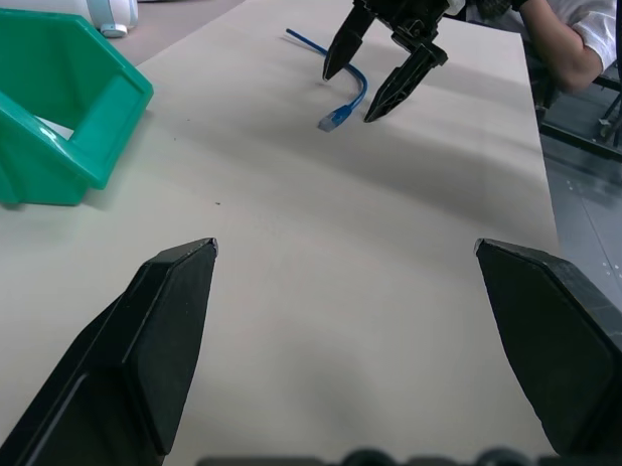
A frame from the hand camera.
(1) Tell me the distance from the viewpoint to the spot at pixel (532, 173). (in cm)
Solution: Approximately 32.8 cm.
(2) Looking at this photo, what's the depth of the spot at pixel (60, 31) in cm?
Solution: Approximately 25.9 cm.
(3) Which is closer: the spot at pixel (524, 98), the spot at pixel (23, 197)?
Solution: The spot at pixel (23, 197).
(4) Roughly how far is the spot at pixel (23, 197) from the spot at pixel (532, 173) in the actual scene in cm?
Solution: Approximately 36.7 cm.
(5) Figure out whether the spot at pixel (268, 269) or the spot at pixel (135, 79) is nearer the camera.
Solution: The spot at pixel (268, 269).
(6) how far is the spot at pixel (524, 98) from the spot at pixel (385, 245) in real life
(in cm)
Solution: Approximately 30.1 cm.
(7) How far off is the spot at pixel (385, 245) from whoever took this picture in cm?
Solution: Approximately 24.9 cm.
